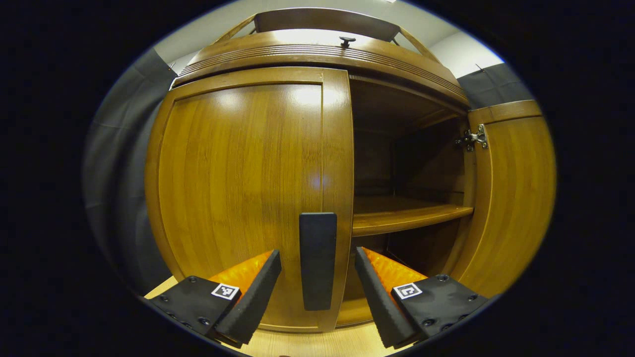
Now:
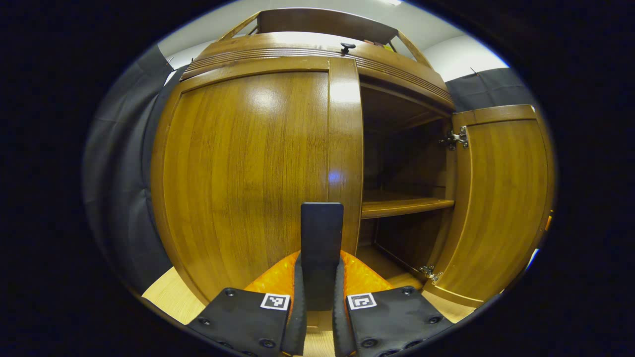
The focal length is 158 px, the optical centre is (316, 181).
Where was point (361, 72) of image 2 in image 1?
[365, 67]
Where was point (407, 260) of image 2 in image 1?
[421, 269]
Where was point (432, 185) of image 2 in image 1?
[449, 191]
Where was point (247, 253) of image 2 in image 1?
hidden
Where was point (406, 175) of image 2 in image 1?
[420, 180]
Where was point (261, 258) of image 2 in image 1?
hidden
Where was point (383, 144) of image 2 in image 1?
[396, 146]
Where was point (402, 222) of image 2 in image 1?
[416, 230]
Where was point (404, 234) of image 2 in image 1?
[419, 242]
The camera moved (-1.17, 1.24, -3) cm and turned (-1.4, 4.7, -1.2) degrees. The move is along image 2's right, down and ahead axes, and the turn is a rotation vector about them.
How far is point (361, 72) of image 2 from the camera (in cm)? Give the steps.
In image 1: (365, 67)
Lens distortion: too large to triangulate
Depth by eye ≈ 18.2 cm
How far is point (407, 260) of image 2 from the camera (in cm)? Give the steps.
In image 1: (421, 269)
Lens distortion: too large to triangulate
Depth by eye ≈ 38.7 cm
